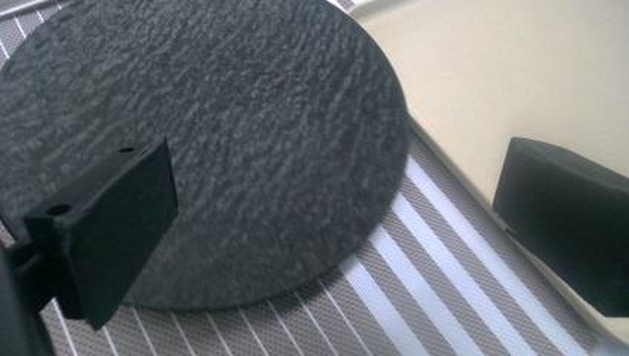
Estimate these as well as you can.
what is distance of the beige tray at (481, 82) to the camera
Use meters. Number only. 0.229
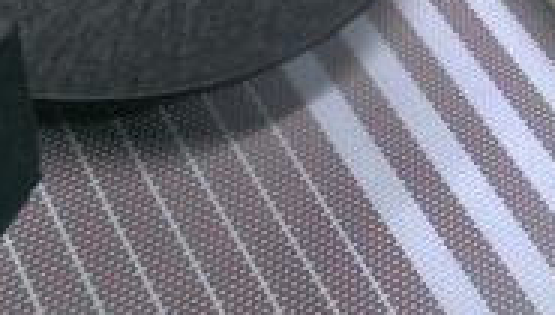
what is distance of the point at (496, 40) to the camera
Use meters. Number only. 0.205
